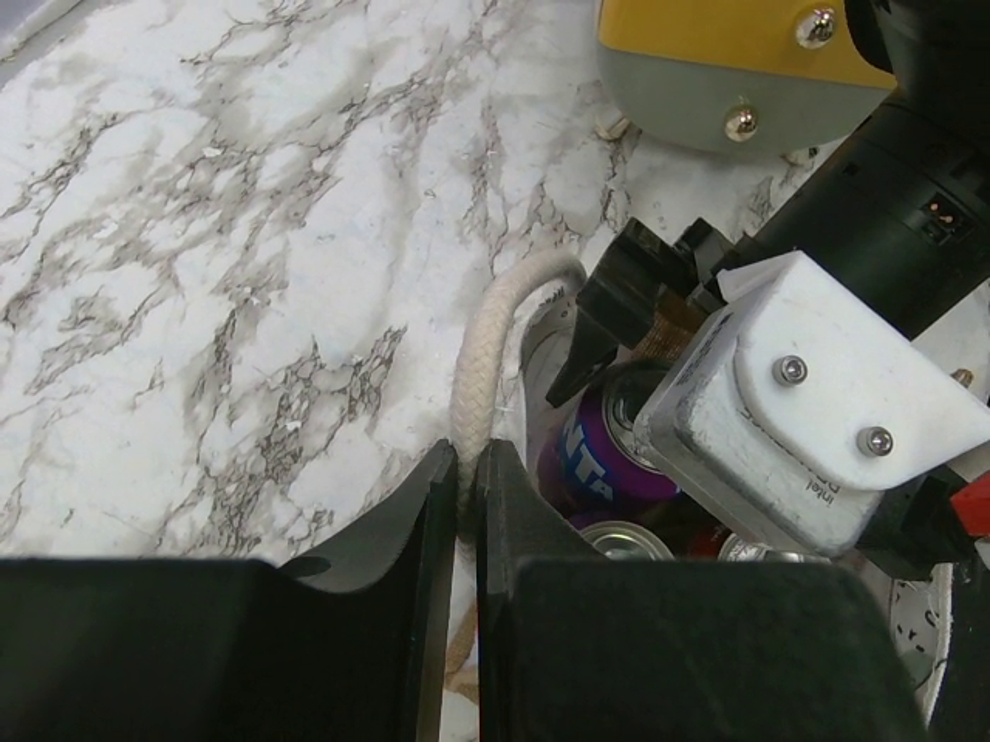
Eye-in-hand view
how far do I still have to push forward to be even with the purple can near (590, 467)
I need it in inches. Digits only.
2.4
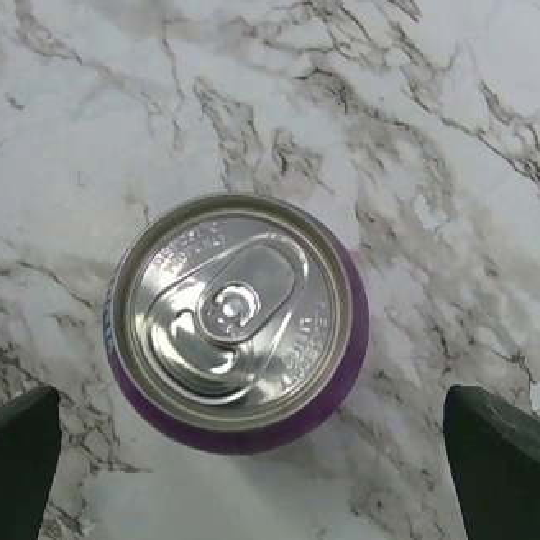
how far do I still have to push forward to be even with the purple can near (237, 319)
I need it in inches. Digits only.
0.4
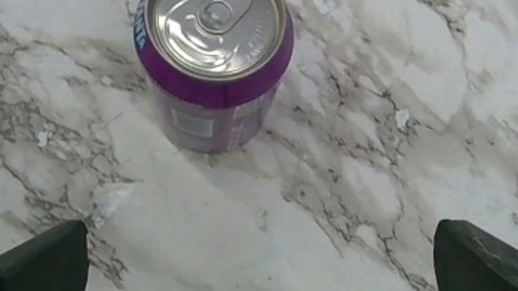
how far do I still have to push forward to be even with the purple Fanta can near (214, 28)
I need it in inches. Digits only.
3.9
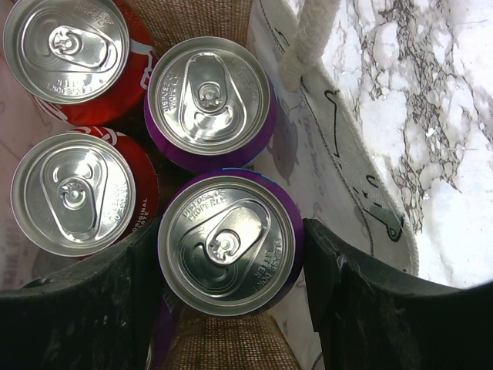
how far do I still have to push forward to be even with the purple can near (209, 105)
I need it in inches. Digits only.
1.2
